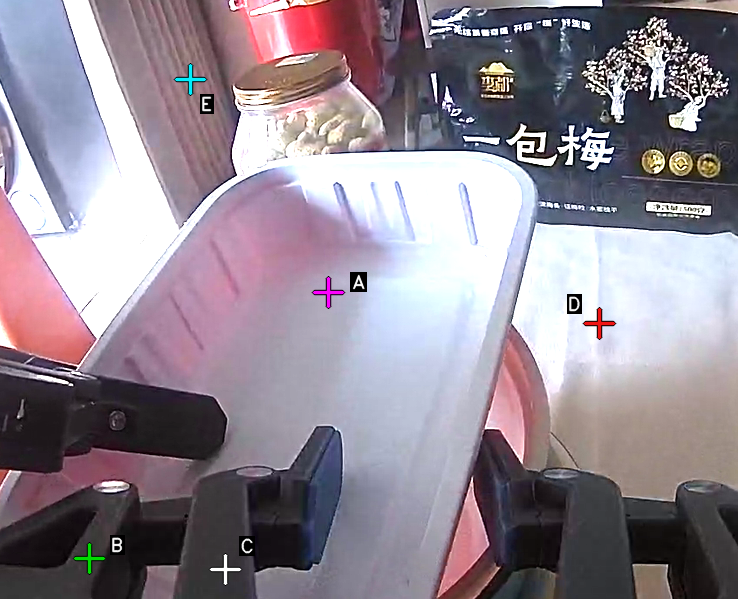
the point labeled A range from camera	0.210 meters
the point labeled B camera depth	0.069 meters
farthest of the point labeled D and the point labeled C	the point labeled D
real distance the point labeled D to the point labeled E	1.334 meters
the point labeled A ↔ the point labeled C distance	0.146 meters
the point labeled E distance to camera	1.461 meters
